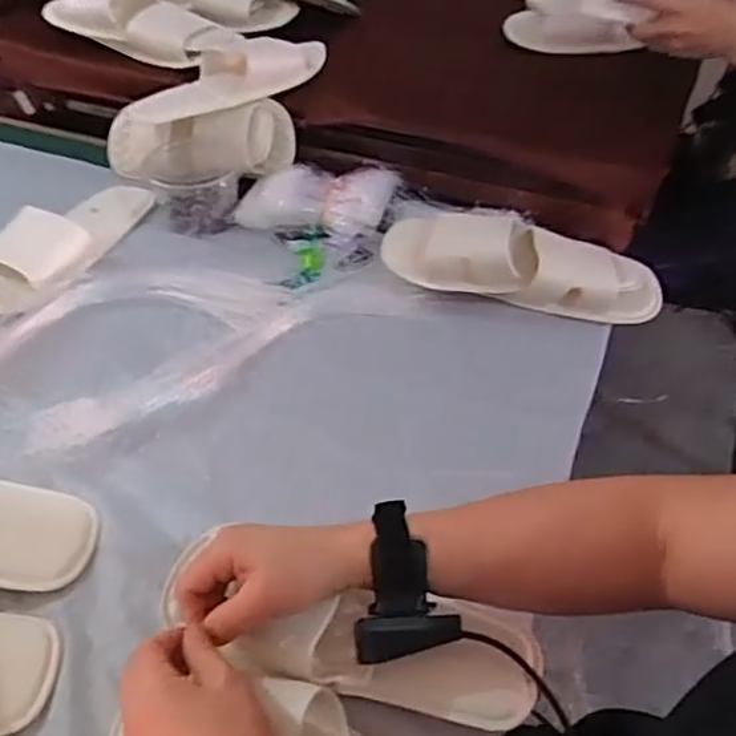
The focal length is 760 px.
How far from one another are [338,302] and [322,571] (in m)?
0.39

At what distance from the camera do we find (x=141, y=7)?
3.412 ft

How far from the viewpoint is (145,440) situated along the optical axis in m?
0.68

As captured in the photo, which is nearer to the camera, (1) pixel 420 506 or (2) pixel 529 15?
(1) pixel 420 506

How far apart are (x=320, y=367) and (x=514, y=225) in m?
0.27

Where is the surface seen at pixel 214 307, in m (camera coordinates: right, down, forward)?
(-0.163, -0.064, 0.804)

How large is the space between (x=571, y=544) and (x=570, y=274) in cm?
38.1

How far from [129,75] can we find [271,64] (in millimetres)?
233

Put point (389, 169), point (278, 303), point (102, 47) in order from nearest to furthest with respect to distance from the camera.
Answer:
point (278, 303) → point (389, 169) → point (102, 47)

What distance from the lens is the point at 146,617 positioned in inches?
22.65

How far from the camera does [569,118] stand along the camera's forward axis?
1123 millimetres

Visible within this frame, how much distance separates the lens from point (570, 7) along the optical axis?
0.99 meters

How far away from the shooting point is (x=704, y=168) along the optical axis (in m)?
1.22

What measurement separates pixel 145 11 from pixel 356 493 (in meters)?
0.76

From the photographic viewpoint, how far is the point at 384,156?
94.3 cm

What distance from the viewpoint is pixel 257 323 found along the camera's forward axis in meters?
0.79

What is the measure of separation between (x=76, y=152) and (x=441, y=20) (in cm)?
66.7

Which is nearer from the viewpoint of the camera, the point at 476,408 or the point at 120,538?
the point at 120,538

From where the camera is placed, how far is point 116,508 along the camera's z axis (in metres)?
0.64

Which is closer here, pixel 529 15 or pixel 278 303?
pixel 278 303

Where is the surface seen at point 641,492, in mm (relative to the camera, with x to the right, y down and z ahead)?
(173, 79, 482)

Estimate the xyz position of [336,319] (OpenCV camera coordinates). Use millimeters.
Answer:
(-33, -51, 800)

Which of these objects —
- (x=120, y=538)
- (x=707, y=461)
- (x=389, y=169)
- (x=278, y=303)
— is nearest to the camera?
(x=120, y=538)
